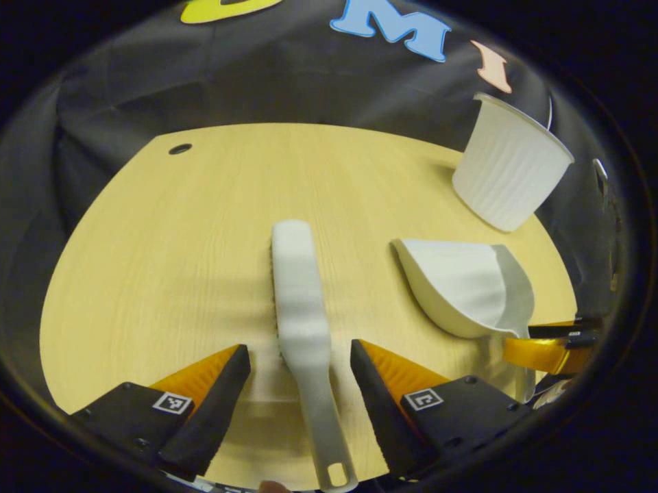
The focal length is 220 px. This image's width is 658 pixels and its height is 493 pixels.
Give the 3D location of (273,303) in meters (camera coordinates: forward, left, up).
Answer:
(0.192, 0.050, -0.061)

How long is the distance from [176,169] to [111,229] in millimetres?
174

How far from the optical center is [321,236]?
0.830ft

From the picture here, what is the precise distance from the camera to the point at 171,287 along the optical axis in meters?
0.183

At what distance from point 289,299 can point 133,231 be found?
25.4 cm

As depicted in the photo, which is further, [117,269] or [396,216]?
[396,216]

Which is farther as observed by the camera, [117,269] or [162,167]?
[162,167]

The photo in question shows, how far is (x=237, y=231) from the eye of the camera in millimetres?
241

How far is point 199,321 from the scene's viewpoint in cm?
16.8

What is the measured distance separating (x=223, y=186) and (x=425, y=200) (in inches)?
12.88

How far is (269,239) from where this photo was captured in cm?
24.1

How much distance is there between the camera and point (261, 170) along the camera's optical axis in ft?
1.060

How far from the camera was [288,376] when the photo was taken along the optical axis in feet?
0.492

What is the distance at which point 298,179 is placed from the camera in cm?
32.0

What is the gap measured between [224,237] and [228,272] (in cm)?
5.3

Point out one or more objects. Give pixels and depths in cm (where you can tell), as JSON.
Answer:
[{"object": "dustpan", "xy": [465, 287]}, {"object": "small white broom", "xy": [301, 322], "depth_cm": 14.7}, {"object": "wooden desktop", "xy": [167, 260], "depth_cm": 20.0}]

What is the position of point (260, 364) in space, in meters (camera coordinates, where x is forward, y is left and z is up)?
(0.153, 0.054, -0.114)

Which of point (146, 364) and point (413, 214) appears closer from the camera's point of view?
point (146, 364)
